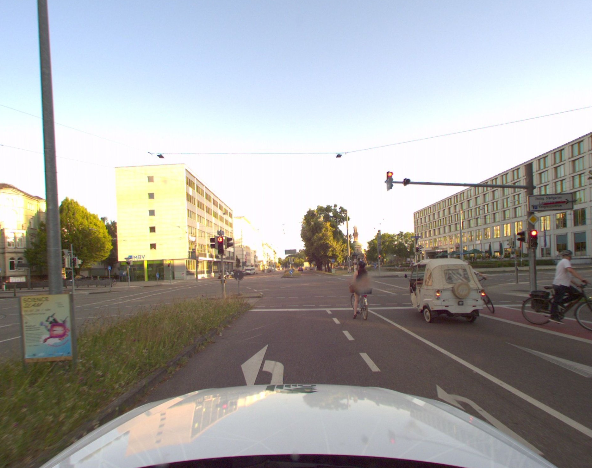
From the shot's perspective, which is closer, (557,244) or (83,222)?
(83,222)

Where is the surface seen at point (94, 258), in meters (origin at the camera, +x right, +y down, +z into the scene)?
(-38.94, 4.71, 57.85)

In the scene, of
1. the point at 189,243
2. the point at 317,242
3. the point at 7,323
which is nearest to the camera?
the point at 7,323

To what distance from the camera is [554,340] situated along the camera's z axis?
6.09m

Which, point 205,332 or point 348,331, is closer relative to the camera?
point 205,332

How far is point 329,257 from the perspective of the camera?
217 ft

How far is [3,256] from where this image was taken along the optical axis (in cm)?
4918

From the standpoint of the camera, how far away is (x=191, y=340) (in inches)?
226

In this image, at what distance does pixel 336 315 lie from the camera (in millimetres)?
9960

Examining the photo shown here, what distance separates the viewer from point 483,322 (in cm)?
818

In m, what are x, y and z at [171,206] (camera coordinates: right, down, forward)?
(-24.78, -5.20, 60.66)

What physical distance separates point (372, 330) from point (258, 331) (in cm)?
276

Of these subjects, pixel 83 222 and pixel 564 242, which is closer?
pixel 83 222

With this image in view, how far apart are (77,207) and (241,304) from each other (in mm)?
57557

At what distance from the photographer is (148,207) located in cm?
6041

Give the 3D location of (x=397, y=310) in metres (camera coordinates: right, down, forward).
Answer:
(3.52, 2.67, 10.64)

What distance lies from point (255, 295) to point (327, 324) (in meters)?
9.32

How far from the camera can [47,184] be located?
174 inches

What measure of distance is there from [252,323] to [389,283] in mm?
18351

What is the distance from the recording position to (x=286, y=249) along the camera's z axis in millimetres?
53287

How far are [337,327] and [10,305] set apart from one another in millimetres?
23384

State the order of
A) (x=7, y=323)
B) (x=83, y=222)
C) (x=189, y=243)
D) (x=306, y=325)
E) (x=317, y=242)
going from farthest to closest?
(x=317, y=242) → (x=189, y=243) → (x=83, y=222) → (x=7, y=323) → (x=306, y=325)

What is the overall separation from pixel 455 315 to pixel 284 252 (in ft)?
149
